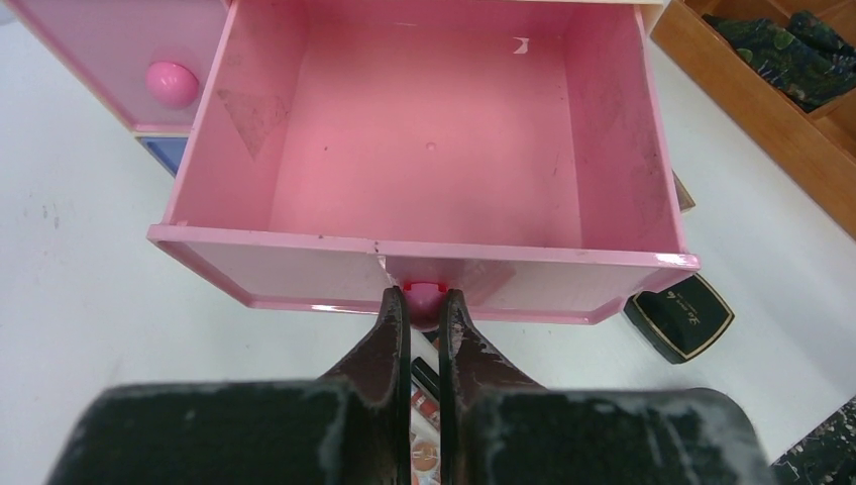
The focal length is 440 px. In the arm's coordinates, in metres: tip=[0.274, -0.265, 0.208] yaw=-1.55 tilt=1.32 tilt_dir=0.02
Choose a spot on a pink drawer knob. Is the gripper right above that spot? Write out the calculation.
Pink drawer knob: at (171, 81)
Where the gripper would land: (429, 298)
Error right in the picture ≈ -0.105 m
Error up in the picture ≈ 0.087 m
Picture right, in the arm's axes = (cos(yaw), sin(yaw)) = (cos(-1.55), sin(-1.55)) = (0.021, -1.000)
Picture up, in the arm's axes = (-sin(yaw), cos(yaw)) = (1.000, 0.021)
Move = error right · picture right + error up · picture up = -0.105 · (0.021, -1.000) + 0.087 · (1.000, 0.021) = (0.085, 0.107) m
Target = tip + move = (0.274, -0.265) + (0.085, 0.107) = (0.359, -0.158) m
Length of the move = √(0.085² + 0.107²) = 0.137 m
Lined up (within 0.02 m)? 0.137 ≥ 0.02, so no
